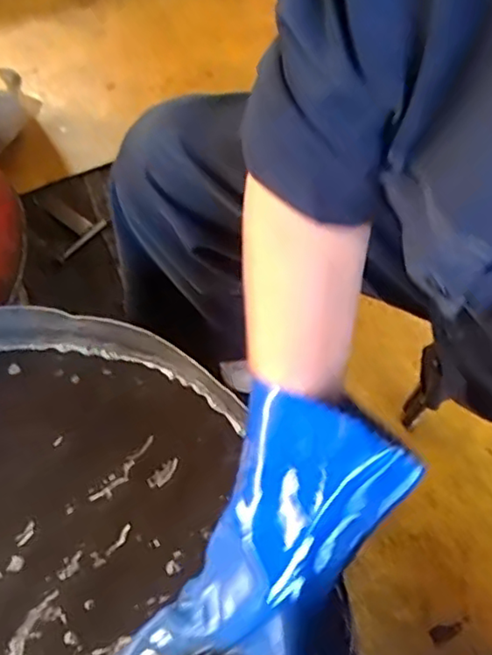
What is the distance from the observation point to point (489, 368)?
16.51 inches

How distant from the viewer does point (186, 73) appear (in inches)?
47.88

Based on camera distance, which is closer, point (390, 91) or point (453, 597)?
point (390, 91)

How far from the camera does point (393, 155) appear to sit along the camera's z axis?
0.309 metres

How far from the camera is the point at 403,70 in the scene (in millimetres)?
267

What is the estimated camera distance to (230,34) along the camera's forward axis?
1.278 metres

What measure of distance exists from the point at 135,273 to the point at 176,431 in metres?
0.152

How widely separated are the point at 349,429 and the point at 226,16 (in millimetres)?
1174

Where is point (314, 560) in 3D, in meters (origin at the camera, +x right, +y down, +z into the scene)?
(0.039, 0.130, 0.362)

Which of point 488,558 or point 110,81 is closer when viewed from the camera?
point 488,558

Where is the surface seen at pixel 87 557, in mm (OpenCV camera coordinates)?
(-122, 177, 502)

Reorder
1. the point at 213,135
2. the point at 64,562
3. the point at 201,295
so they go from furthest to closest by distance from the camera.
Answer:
the point at 201,295 → the point at 64,562 → the point at 213,135

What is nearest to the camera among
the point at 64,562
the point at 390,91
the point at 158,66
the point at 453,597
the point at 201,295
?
the point at 390,91

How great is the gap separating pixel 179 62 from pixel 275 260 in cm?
98.8

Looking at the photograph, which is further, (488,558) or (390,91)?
(488,558)

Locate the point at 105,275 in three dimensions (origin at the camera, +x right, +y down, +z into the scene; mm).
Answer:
(-227, -85, 1014)

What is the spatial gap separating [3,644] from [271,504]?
256 millimetres

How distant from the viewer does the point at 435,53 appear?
0.831 ft

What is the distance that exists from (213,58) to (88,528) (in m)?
1.007

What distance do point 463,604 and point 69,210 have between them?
0.799m

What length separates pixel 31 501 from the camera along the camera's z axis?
1.720ft

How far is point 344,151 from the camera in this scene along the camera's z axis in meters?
0.314

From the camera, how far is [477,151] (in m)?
0.266
